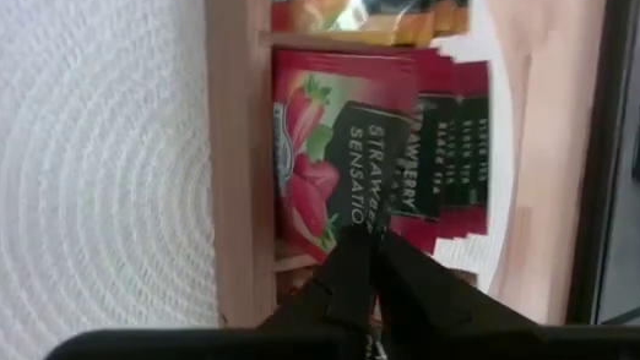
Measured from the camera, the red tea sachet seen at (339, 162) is 123 mm away.
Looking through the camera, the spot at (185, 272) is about 168 mm away.
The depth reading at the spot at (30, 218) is 140 mm.
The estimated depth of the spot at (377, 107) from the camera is 117 mm.
